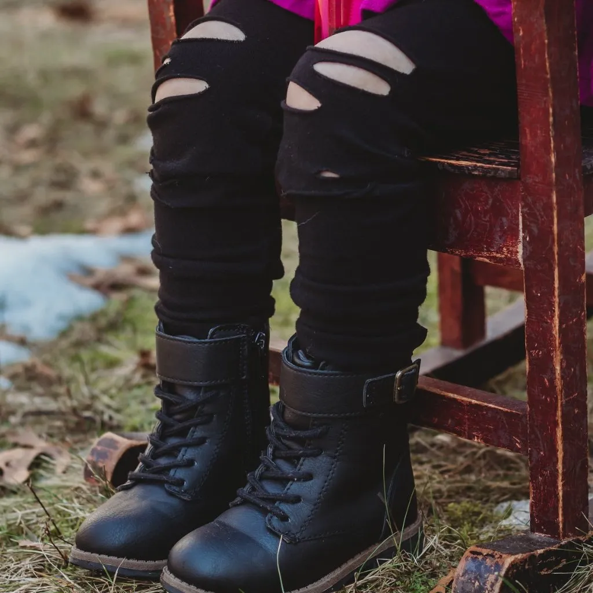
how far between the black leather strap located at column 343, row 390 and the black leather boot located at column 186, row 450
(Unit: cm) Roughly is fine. That's roughly 12 cm.
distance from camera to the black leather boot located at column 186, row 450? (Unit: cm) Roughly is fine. I'd estimate 97 cm.
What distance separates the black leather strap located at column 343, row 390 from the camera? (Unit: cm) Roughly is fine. The black leather strap located at column 343, row 390 sits about 92 cm away.
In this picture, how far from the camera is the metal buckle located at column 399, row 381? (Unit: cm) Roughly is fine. About 93 cm.
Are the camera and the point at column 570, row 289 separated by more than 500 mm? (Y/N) Y
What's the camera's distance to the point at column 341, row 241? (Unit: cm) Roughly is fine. 89 cm, roughly.
